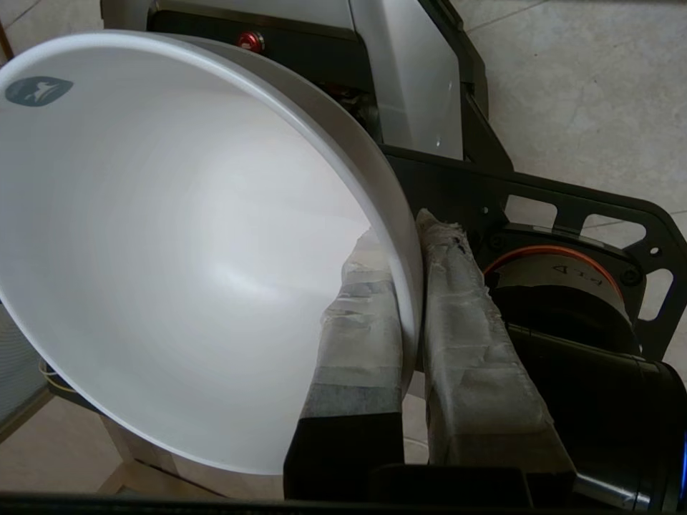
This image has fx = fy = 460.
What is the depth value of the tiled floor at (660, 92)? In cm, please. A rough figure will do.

56 cm

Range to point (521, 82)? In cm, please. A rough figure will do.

62 cm

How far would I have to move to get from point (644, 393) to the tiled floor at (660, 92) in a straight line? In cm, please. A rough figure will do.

58 cm

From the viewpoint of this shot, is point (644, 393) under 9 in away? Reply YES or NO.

YES

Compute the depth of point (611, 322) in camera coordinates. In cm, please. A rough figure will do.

20 cm

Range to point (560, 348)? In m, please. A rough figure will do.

0.16 m

